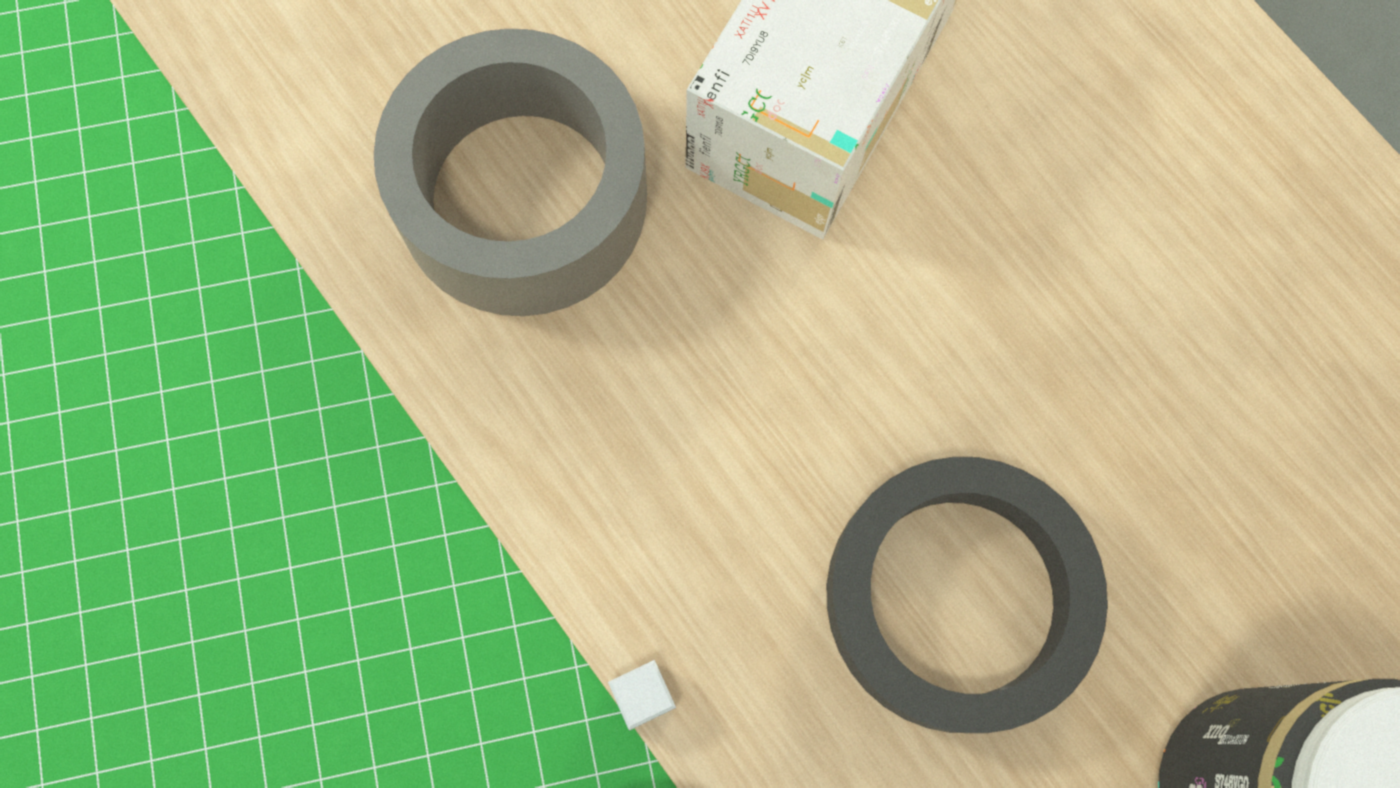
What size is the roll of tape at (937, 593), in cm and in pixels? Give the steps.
Real span ≈ 10.7 cm
Opposite edges: (826, 590), (1107, 598)
Span in the image = √((1107 − 826)² + (598 − 590)²) = 281 px
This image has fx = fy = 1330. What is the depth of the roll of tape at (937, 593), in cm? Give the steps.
Distance = focal length × real span / span in the image = 1330 × 10.7 / 281 = 50.6 cm
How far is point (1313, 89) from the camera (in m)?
0.58
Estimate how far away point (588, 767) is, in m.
0.51
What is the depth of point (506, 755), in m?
0.51
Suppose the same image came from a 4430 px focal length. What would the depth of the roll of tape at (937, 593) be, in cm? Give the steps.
Distance = focal length × real span / span in the image = 4430 × 10.7 / 281 = 168.7 cm
